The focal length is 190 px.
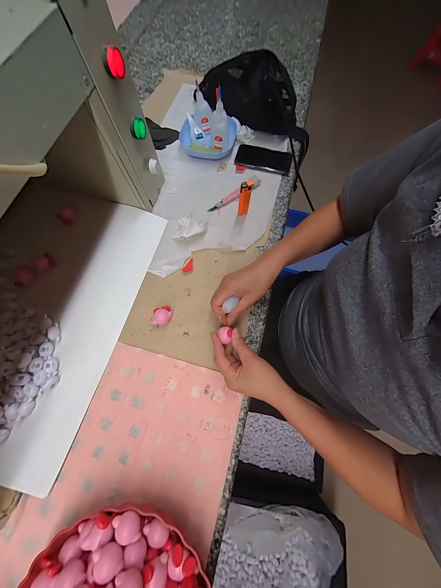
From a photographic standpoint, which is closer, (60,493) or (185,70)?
(60,493)

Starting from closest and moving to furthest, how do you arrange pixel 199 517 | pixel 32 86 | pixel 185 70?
pixel 32 86, pixel 199 517, pixel 185 70

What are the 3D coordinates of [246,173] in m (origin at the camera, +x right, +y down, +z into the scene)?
(0.063, -0.296, 0.478)

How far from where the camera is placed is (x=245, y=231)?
429 mm

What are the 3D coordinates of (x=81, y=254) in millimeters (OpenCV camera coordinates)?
(-289, -81, 405)

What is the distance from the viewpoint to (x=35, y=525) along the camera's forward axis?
0.287 metres

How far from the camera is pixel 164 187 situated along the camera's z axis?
1.549ft

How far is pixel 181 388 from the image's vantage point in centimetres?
34.1

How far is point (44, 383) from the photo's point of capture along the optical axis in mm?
313

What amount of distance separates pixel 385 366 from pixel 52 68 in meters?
0.471

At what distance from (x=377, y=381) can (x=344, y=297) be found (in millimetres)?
102

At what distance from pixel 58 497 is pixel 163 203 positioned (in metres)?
0.557

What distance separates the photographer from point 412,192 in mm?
203

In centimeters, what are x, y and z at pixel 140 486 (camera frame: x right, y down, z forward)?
(-12.4, 29.9, 30.3)

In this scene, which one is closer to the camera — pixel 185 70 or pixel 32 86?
pixel 32 86

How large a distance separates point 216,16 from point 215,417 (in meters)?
1.267

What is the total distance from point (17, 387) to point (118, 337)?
0.522 feet

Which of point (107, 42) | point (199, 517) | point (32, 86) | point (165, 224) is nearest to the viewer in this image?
point (32, 86)

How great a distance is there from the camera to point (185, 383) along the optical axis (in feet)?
1.124

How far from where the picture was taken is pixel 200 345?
362 millimetres

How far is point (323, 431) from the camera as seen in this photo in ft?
0.893

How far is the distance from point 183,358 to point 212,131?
1.656ft

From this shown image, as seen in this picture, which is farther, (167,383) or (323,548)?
(323,548)
